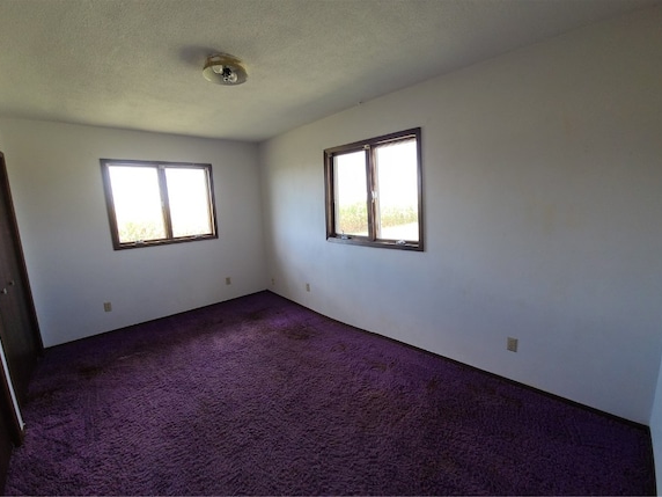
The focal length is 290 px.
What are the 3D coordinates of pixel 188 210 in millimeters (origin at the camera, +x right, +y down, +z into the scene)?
(-1969, -530, 4172)

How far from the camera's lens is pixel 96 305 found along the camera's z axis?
140 inches

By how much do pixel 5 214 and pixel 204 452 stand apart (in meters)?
2.92

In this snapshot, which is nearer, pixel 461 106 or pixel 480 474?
pixel 480 474

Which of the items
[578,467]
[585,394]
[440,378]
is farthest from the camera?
[440,378]

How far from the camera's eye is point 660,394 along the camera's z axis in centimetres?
152

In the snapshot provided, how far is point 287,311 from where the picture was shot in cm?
405

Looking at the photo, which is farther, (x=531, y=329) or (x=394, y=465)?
(x=531, y=329)

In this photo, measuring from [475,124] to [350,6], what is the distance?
1.24 meters

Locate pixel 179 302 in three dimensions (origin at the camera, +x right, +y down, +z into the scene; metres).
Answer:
(-2.06, 0.74, 4.14)

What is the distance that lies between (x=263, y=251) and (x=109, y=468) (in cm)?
340

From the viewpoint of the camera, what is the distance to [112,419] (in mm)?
2124

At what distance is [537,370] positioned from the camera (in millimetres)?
2056

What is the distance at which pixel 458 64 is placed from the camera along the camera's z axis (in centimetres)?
211

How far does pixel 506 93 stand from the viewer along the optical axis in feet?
6.52

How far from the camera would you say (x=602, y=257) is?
5.65ft

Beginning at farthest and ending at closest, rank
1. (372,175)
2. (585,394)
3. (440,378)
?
1. (372,175)
2. (440,378)
3. (585,394)

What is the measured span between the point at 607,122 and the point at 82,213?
4.71 metres

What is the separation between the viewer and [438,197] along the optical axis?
245 centimetres

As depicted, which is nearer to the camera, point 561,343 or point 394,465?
point 394,465

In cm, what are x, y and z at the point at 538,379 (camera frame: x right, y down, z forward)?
(150, 94, 206)

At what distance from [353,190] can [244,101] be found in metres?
1.37

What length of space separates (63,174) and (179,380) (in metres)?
2.57
